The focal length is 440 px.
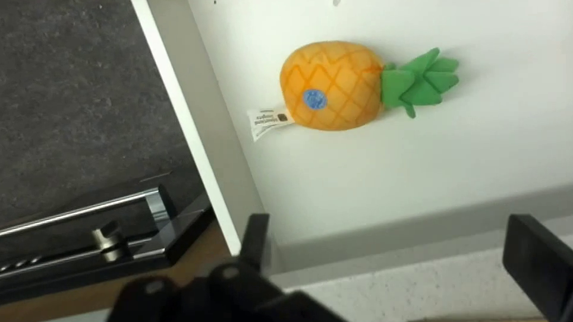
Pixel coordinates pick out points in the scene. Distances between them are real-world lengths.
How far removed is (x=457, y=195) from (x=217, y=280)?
39.5 centimetres

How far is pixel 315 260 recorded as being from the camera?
19.80 inches

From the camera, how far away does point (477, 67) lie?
1.375 feet

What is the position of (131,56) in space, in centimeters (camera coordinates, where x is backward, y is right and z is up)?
(-123.1, -42.7, 28.8)

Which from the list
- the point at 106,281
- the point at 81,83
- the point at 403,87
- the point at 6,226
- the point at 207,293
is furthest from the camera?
the point at 81,83

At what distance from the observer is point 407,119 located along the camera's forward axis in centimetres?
44.4

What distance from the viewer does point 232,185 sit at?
1.422 ft

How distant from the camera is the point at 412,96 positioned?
404mm

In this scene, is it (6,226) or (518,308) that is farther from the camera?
(6,226)

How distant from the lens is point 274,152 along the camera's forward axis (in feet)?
1.577

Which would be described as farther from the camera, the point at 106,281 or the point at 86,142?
the point at 86,142

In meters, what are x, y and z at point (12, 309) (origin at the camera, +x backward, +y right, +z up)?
(-0.570, -0.353, -0.192)

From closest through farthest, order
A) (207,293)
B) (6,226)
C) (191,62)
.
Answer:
(207,293) < (191,62) < (6,226)

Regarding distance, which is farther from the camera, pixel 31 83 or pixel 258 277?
pixel 31 83

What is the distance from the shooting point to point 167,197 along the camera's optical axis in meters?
0.686

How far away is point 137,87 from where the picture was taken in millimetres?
1253

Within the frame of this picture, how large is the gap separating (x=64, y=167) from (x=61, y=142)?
7.9 cm

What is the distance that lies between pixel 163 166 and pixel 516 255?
1241mm

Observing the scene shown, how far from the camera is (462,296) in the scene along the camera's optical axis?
314 millimetres

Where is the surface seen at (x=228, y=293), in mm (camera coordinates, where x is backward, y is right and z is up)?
(-107, -14, -33)

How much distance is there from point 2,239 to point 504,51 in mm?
814

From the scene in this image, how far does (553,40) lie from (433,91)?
0.123 meters

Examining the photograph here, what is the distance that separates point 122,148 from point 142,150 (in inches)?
2.54
